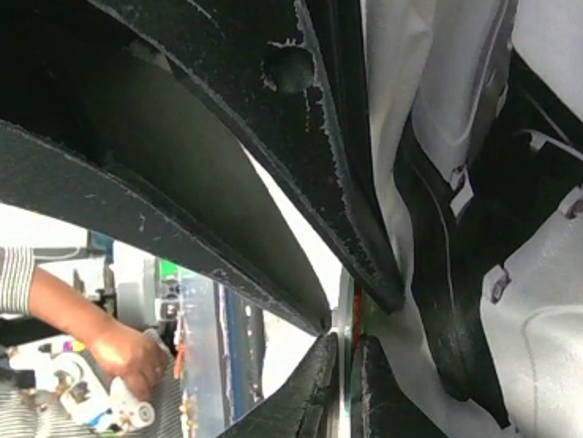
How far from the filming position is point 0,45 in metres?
0.095

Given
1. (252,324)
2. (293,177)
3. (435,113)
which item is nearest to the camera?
(293,177)

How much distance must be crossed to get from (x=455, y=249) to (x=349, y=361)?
33mm

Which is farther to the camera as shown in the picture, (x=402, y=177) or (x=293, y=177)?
(x=402, y=177)

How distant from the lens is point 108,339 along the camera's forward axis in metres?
0.995

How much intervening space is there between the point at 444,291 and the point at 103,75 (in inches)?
2.95

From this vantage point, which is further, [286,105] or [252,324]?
[252,324]

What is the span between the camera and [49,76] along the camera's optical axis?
0.329 feet

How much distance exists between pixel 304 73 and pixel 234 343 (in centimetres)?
33.7

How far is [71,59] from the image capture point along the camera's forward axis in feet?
0.353

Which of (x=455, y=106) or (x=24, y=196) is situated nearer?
(x=24, y=196)

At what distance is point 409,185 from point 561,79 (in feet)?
0.190

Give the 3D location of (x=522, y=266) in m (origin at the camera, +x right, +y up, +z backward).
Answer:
(0.037, -0.008, -0.097)

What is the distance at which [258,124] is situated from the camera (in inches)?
3.86

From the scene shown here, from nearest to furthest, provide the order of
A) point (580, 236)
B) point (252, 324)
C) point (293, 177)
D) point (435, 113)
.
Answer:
point (580, 236)
point (293, 177)
point (435, 113)
point (252, 324)

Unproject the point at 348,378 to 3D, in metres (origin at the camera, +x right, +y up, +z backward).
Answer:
(0.011, -0.032, -0.123)

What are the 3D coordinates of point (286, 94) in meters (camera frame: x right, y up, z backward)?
(0.000, 0.018, -0.095)

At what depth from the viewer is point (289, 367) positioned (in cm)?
19.8

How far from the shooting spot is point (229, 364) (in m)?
0.422

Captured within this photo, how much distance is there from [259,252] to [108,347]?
0.913m

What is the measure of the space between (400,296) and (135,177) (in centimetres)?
6.9

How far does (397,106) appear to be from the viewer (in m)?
0.144

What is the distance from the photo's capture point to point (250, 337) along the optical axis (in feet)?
1.215
